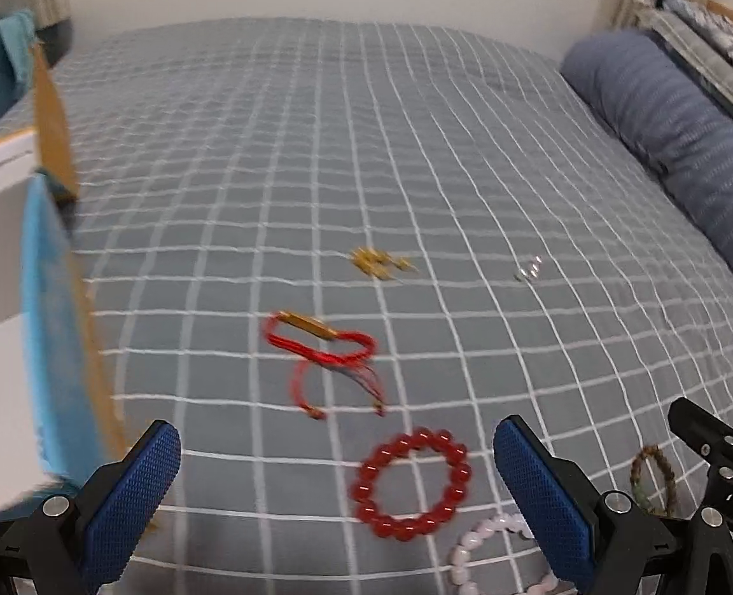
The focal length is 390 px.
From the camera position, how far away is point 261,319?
27.6 centimetres

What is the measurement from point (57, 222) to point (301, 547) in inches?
10.85

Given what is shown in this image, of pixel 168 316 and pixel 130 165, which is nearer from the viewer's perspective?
pixel 168 316

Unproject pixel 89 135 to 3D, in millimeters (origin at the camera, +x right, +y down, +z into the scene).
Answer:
(-444, -274, 481)

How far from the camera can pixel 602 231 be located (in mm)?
443

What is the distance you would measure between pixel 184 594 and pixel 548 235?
46.1 centimetres

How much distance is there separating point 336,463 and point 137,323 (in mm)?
178

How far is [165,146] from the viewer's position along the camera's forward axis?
45.7 centimetres

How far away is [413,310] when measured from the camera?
0.30 m

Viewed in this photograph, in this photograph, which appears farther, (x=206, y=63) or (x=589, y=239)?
(x=206, y=63)

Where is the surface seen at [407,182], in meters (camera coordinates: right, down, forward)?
(0.049, -0.134, 0.443)

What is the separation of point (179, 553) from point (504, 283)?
32.5 cm

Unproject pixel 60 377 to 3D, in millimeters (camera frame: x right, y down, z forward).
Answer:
(-132, 34, 129)

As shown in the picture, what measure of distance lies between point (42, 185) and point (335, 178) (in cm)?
30.5

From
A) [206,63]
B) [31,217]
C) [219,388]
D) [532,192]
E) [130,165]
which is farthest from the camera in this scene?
[206,63]

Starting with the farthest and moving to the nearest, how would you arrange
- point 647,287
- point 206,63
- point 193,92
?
point 206,63 > point 193,92 > point 647,287

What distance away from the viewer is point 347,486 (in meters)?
0.21

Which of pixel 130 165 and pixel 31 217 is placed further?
pixel 130 165

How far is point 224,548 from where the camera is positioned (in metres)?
0.17

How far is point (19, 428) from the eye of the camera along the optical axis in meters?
0.18

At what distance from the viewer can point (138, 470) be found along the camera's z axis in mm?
77

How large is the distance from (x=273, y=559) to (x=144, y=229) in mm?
309

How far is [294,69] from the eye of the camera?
2.309ft
